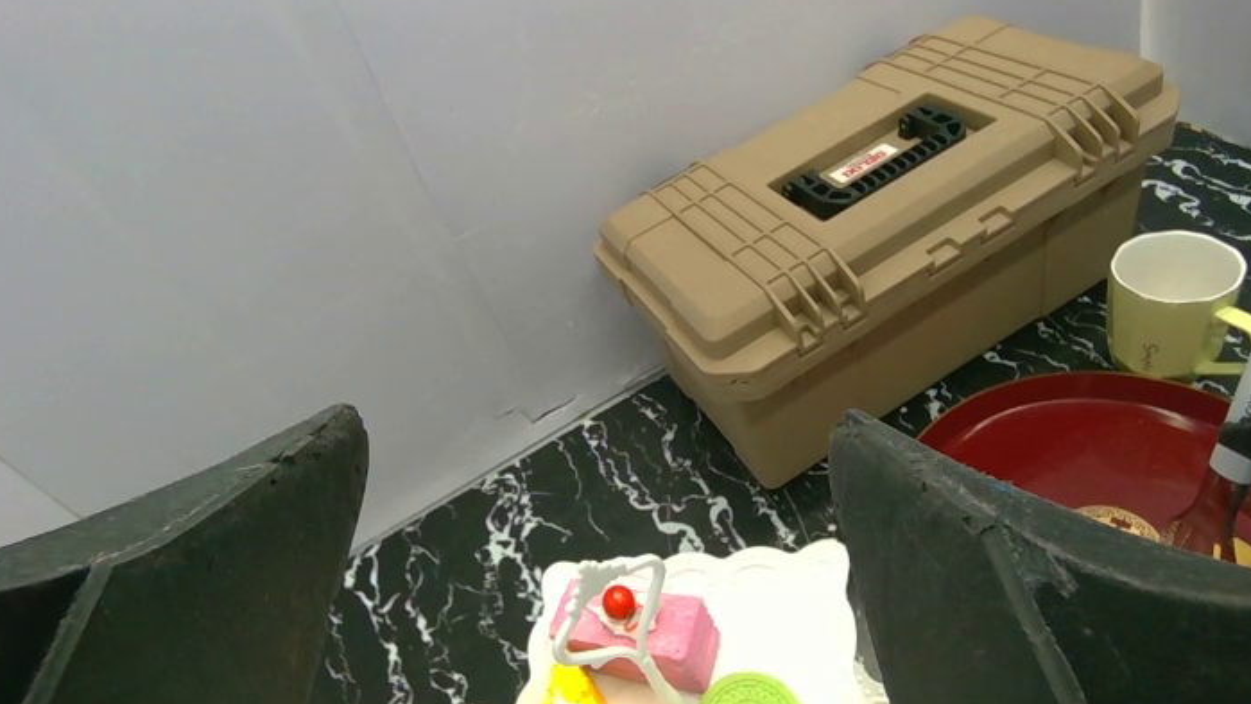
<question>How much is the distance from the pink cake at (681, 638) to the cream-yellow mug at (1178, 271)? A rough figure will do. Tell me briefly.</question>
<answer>Straight line: 51 centimetres.</answer>
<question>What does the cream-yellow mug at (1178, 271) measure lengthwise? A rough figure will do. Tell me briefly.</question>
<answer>Around 11 centimetres, longest side.</answer>
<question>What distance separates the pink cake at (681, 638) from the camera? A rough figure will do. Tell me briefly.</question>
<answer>31 centimetres.</answer>
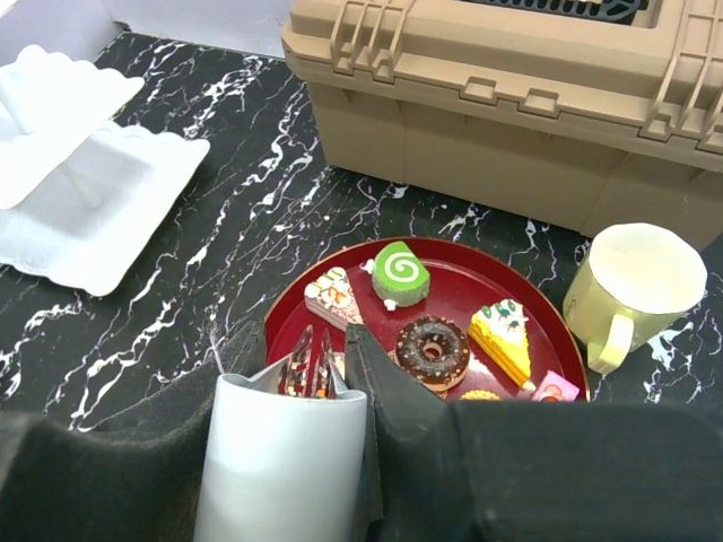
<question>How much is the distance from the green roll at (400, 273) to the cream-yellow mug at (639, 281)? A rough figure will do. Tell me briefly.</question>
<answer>Straight line: 20 centimetres.</answer>
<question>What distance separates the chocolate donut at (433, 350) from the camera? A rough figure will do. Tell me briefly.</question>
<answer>46 centimetres.</answer>
